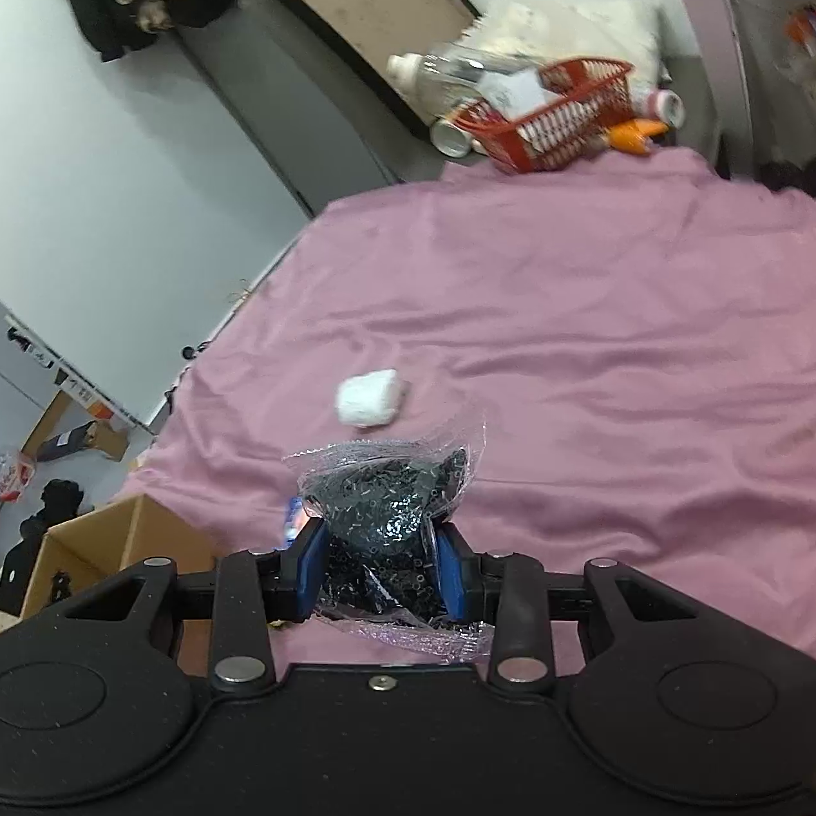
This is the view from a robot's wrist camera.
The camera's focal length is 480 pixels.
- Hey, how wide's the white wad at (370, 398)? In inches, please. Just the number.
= 2.0
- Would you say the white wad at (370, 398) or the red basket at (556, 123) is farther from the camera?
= red basket
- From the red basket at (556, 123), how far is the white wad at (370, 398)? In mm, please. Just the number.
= 350
